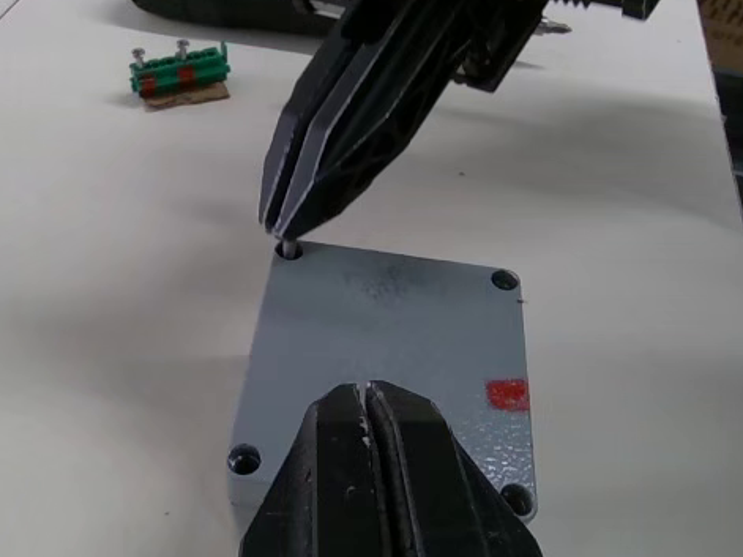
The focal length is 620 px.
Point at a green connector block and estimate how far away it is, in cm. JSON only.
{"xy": [177, 76], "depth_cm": 30.2}
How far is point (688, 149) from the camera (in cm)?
30.6
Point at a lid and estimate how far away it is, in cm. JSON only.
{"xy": [382, 333], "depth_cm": 15.5}
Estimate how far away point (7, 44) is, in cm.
32.9
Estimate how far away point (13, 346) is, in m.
0.222
